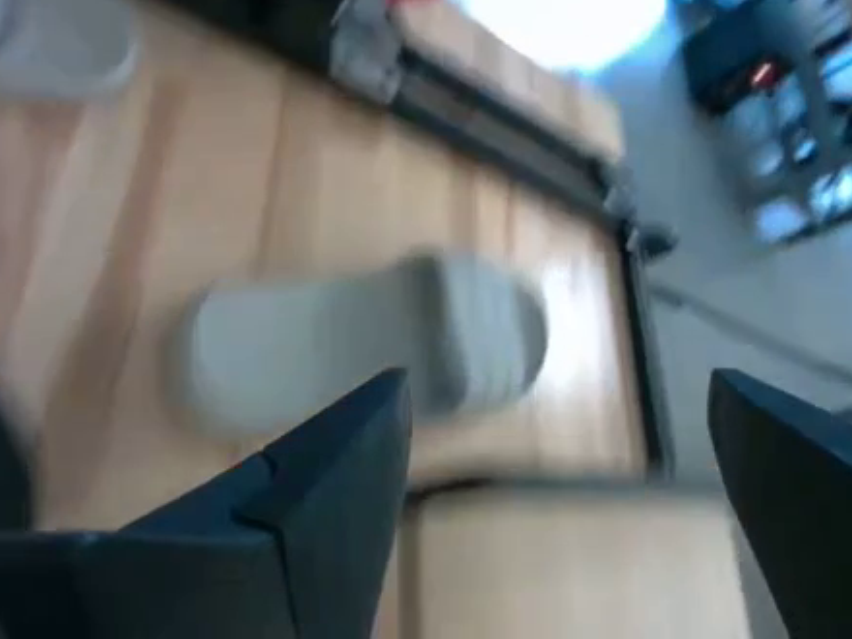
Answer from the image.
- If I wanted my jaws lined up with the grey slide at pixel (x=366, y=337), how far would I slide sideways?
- The side offset from the fingertips to the grey slide at pixel (x=366, y=337) works out to 9.7 cm to the left.
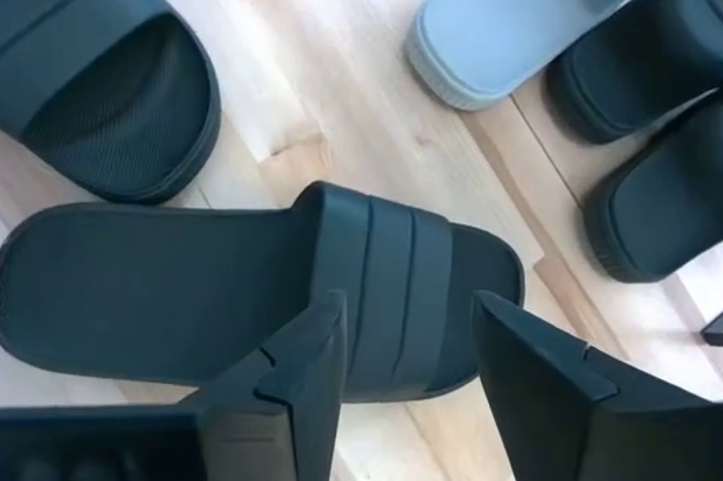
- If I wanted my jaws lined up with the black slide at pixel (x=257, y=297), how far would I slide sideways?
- The side offset from the fingertips to the black slide at pixel (x=257, y=297) works out to 7.1 cm to the left.
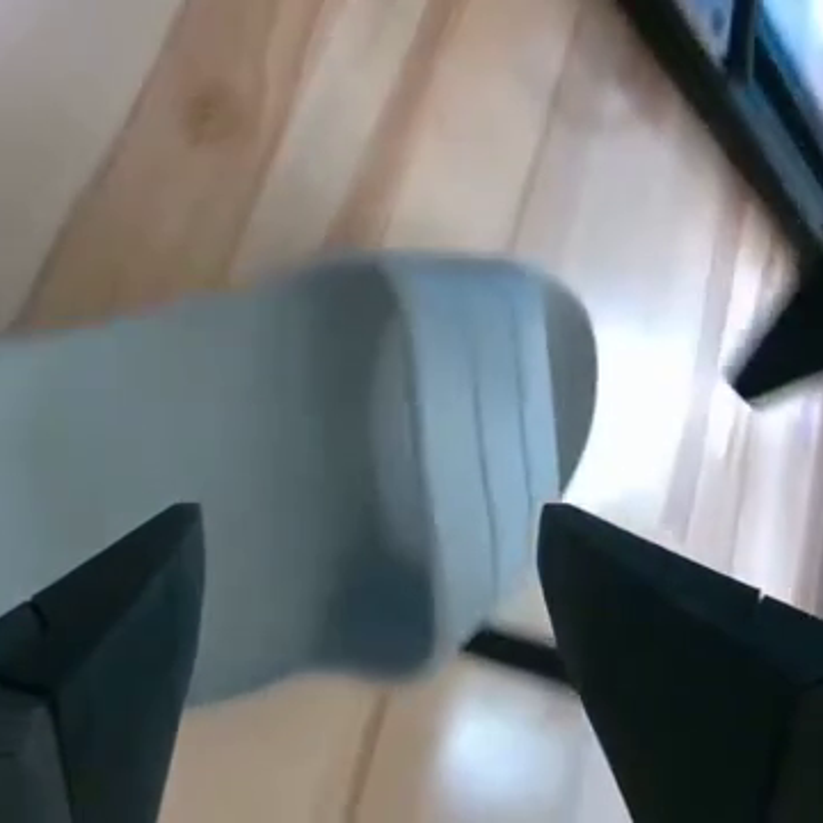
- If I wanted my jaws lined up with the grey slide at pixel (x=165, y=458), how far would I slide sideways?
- The side offset from the fingertips to the grey slide at pixel (x=165, y=458) works out to 4.9 cm to the left.
